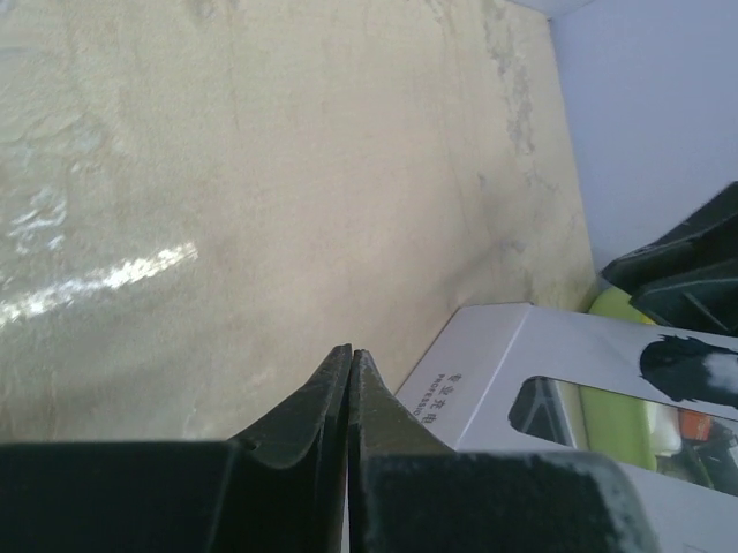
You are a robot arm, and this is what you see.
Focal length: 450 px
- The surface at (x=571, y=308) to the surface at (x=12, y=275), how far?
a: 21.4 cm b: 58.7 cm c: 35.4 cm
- b
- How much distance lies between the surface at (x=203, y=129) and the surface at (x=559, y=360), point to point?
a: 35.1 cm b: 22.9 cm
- b
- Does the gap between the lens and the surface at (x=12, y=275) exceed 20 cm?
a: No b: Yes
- a
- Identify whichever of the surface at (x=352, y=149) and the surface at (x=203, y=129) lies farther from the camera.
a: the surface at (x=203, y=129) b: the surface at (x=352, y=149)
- b
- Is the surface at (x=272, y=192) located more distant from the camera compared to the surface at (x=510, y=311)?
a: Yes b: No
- b
